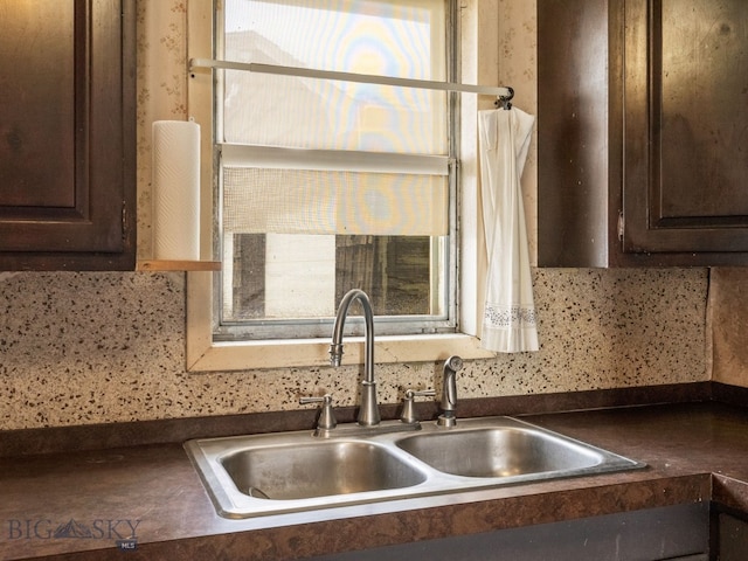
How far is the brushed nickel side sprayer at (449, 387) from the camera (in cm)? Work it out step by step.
Opposite edges: (453, 355), (445, 427)
Physical size: about 18.9 cm
Size in pixels = sqrt((453 - 445)^2 + (427 - 355)^2) = 72 px
Focal length: about 700 px
Depth = focal length * physical size / size in pixels = 700 * 18.9 / 72 = 183.7 cm
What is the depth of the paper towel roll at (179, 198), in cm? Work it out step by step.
Opposite edges: (176, 120), (176, 260)
Physical size: about 30.0 cm
Size in pixels = 260 - 120 = 140 px
Depth = focal length * physical size / size in pixels = 700 * 30.0 / 140 = 150.0 cm
